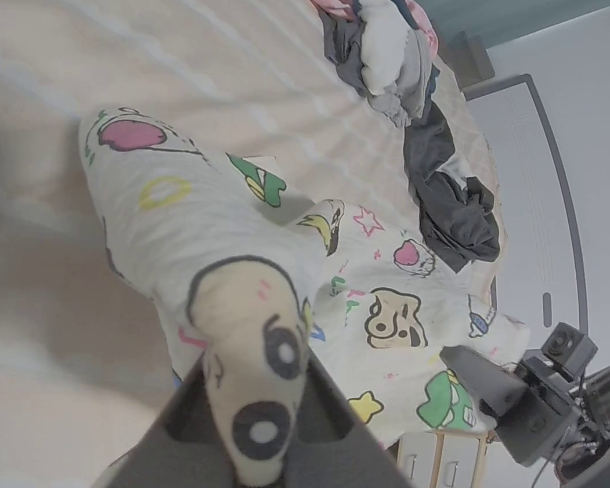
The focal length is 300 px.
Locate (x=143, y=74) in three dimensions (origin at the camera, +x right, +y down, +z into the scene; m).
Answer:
(-0.116, -0.118, 0.172)

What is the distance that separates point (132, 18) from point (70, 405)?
0.260m

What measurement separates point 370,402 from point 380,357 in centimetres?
2.9

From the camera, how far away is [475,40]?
1.530m

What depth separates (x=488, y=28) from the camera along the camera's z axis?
56.36 inches

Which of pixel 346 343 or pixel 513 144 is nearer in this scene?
pixel 346 343

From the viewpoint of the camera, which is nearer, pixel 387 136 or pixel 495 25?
pixel 387 136

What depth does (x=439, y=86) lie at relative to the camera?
108.9cm

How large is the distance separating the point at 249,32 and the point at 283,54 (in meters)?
0.054

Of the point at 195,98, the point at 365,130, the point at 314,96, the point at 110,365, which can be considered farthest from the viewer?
the point at 365,130

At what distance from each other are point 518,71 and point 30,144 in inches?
84.79

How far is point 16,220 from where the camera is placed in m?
0.113

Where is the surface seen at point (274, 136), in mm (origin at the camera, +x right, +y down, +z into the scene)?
(-29, -103, 277)

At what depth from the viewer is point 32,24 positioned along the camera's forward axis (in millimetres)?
106

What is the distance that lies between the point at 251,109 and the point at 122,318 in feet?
0.668

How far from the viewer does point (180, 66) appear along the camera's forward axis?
19.6cm

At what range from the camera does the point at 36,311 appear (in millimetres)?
116

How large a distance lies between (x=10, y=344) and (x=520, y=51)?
2293mm

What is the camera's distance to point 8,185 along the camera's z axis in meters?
0.109

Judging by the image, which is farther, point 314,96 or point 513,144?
point 513,144

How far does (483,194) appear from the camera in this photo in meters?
0.615

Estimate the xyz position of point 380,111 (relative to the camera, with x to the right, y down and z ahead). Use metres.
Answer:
(0.144, -0.233, 0.511)

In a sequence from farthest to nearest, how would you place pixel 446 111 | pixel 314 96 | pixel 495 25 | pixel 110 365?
pixel 495 25 > pixel 446 111 > pixel 314 96 > pixel 110 365
